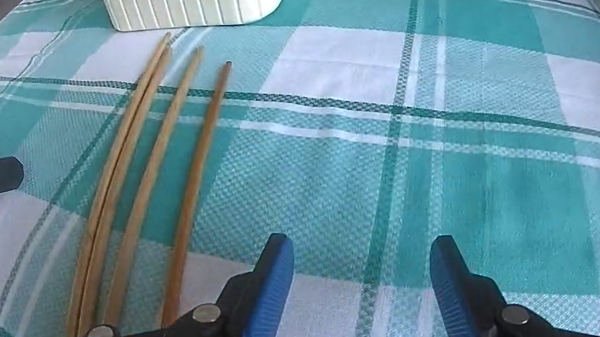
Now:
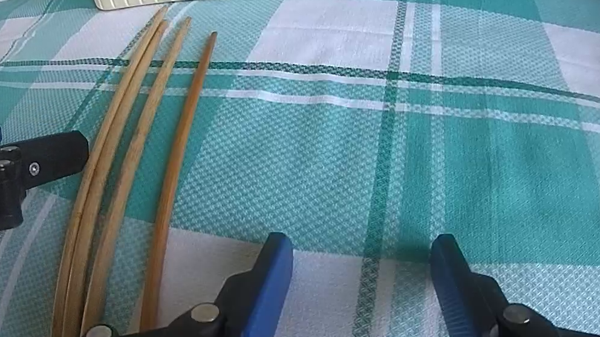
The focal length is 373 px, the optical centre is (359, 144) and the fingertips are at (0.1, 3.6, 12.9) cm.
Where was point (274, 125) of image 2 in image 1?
[285, 157]
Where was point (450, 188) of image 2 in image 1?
[446, 221]
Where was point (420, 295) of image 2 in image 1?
[414, 318]
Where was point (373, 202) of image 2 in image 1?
[374, 233]
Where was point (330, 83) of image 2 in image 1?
[338, 117]
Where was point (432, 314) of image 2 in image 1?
[425, 335]
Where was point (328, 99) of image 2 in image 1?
[335, 133]
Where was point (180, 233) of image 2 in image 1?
[197, 256]
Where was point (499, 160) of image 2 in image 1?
[494, 195]
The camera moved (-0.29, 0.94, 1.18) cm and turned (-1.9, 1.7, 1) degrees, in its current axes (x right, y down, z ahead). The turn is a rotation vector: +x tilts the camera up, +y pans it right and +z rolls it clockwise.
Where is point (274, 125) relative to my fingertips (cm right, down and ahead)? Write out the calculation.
Same point in image 1: (285, 157)
Lens distortion: small
Corrected for the turn = (285, 157) rotated by (1.9, -1.7, -1) degrees = (274, 146)
Shift in y = 146 - 125 = 21 px
Pixels from centre = 146 - 144 = 2 px
Depth = (focal length * move down - pixels from centre * move ahead) / shift = (373 * 0.94 - 2 * 1.18) / 21 = (350.62 - 2.36) / 21 = 348.26 / 21 = 16.6 cm
Right of the camera = (x - centre x) * depth / focal length = (274 - 359) * 16.6 / 373 = -3.8 cm
Down from the camera = (y - centre y) * depth / focal length = (125 - 144) * 16.6 / 373 = -0.8 cm
From the fingertips = (right, down, depth) - fingertips = (-3.8, -0.8, 16.6) - (0.1, 3.6, 12.9) = (-3.9, -4.4, 3.7) cm
Would the fingertips close on that exact spot? no
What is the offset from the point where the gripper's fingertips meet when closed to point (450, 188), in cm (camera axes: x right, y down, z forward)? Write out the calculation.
Same point in image 1: (446, 221)
Lens distortion: too large to triangulate
Estimated depth: about 14.1 cm
Right of the camera: about 3.6 cm
Down from the camera: about 1.7 cm
From the fingertips = (right, down, depth) - fingertips = (3.6, 1.7, 14.1) - (0.1, 3.6, 12.9) = (3.5, -1.9, 1.2) cm
Would the fingertips close on that exact spot? no
